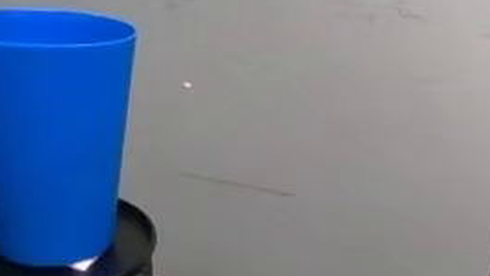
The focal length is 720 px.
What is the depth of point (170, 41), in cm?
64.7
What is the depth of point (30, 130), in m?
0.228
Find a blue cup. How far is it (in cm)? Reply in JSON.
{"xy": [39, 75], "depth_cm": 21.9}
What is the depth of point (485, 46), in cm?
58.4
